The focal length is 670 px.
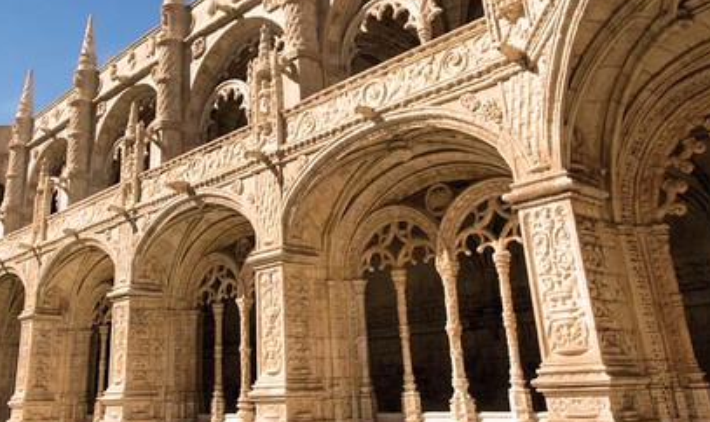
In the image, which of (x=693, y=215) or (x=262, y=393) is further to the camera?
(x=693, y=215)

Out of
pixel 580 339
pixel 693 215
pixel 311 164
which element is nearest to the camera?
pixel 580 339

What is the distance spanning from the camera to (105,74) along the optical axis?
20069mm

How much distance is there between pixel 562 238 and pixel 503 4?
121 inches

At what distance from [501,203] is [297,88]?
14.6ft

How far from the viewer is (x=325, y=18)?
1362cm

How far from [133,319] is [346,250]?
5.34 metres

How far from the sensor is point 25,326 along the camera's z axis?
1736cm

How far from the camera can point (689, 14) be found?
777 cm

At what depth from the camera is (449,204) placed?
38.4 feet

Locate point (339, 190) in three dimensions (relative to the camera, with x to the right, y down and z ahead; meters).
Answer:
(-0.30, -0.38, 11.58)

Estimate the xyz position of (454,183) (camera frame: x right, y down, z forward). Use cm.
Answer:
(169, -52, 1201)

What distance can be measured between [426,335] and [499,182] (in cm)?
632

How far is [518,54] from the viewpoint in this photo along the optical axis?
8.34 m

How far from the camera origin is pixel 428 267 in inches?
646

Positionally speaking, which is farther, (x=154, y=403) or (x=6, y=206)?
(x=6, y=206)

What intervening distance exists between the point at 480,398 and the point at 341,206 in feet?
20.7

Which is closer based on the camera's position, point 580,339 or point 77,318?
point 580,339

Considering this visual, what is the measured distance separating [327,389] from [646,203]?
5663 millimetres

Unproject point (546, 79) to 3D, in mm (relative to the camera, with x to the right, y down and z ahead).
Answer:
(2215, -1568, 8010)

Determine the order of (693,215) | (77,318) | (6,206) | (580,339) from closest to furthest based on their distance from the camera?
1. (580,339)
2. (693,215)
3. (77,318)
4. (6,206)

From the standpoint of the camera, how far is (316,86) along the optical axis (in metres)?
13.1

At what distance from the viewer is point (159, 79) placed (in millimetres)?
16728
